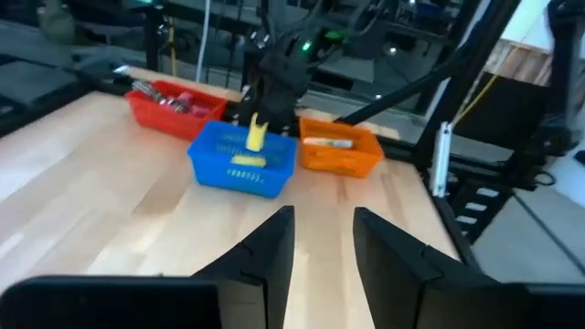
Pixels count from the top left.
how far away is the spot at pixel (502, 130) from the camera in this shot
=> 316.5 cm
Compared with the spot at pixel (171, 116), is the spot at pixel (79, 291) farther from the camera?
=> No
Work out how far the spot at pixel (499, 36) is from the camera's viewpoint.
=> 51.5 cm
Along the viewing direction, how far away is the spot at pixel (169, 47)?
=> 218.9 cm
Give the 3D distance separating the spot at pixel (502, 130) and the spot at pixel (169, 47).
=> 335.6 cm
